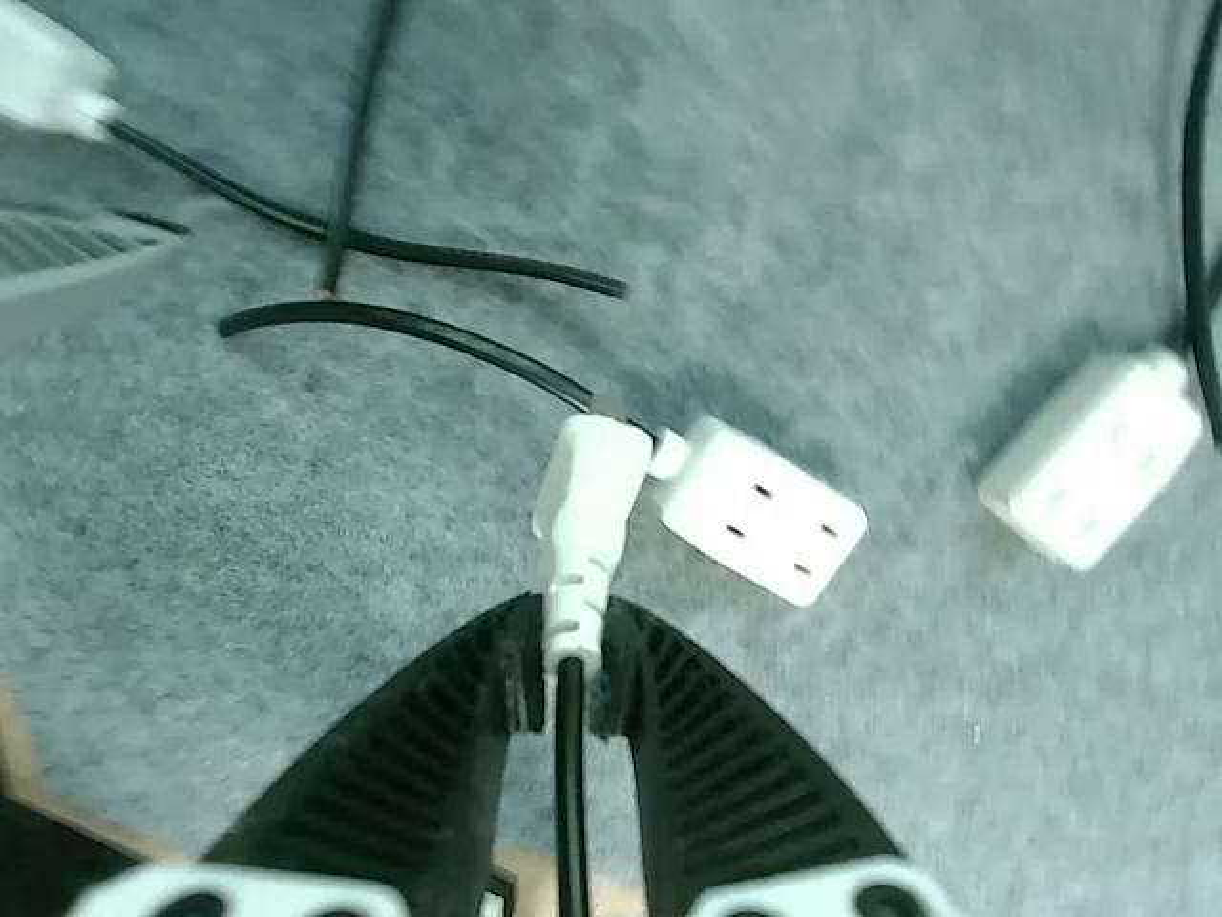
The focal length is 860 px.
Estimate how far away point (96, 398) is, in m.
0.221
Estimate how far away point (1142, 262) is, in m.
0.218
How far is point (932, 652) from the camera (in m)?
0.244
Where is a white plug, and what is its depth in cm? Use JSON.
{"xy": [1096, 453], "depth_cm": 20.9}
